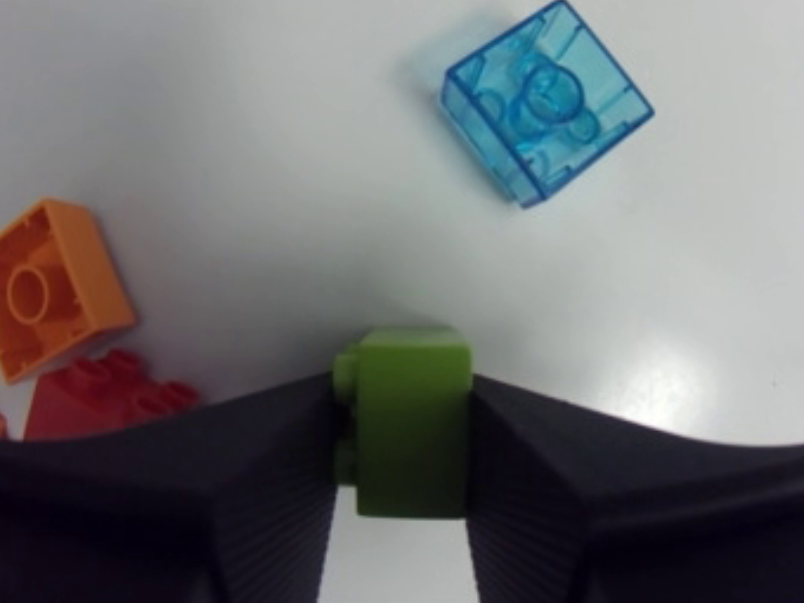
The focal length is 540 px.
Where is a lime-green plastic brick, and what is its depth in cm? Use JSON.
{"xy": [405, 374], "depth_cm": 9.0}
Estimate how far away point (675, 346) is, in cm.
11.9
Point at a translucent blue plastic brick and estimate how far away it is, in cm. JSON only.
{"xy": [540, 100], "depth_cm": 10.5}
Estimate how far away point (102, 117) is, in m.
0.121
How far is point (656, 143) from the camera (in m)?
0.123
